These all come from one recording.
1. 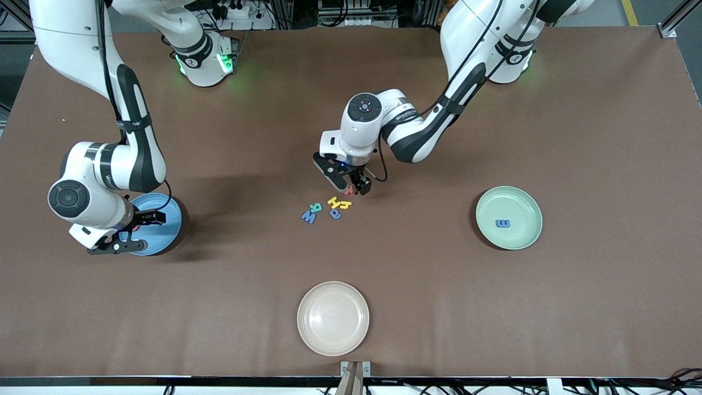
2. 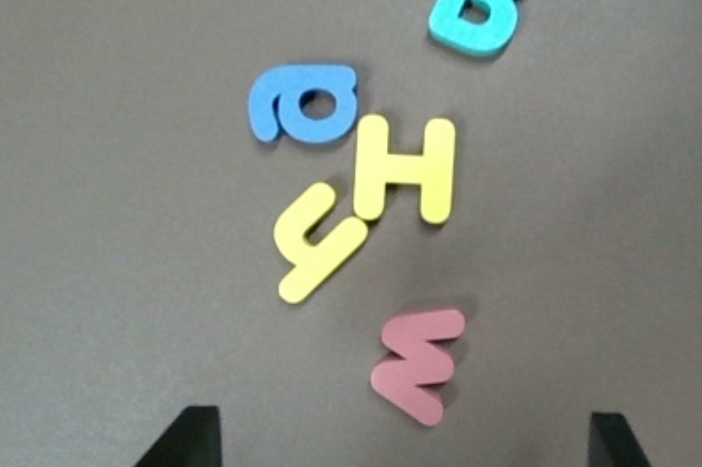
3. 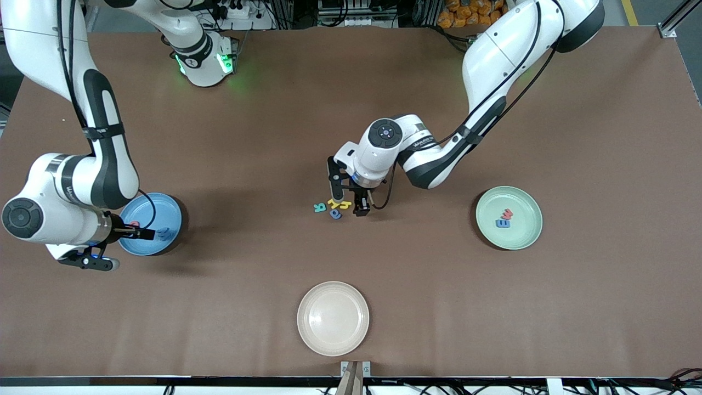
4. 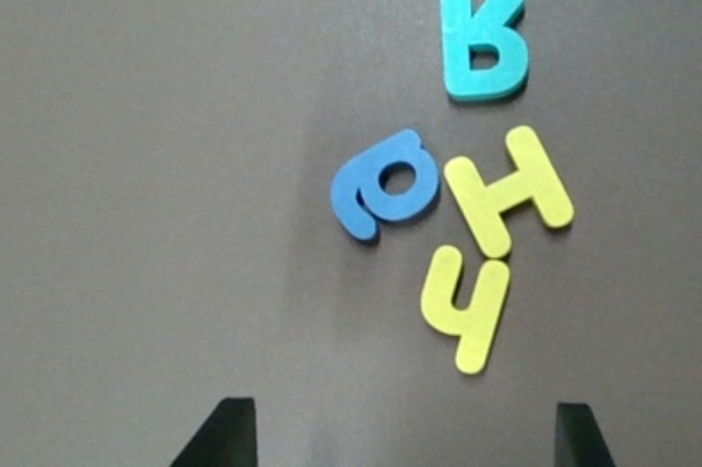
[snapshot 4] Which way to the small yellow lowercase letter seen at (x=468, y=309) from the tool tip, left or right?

Right.

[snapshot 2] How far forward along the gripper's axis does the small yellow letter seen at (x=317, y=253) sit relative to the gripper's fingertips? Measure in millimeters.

48 millimeters.

